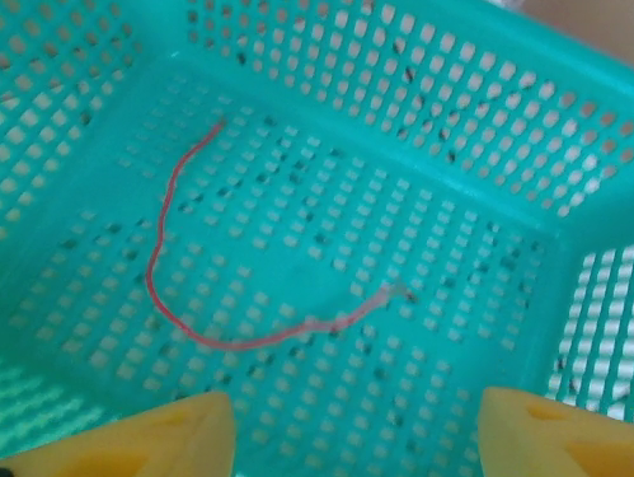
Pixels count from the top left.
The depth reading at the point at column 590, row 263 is 0.28 m.
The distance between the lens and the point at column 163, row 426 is 0.08 m.
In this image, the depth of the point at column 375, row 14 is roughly 0.24 m.
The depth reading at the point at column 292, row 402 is 0.26 m.
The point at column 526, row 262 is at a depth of 0.30 m.
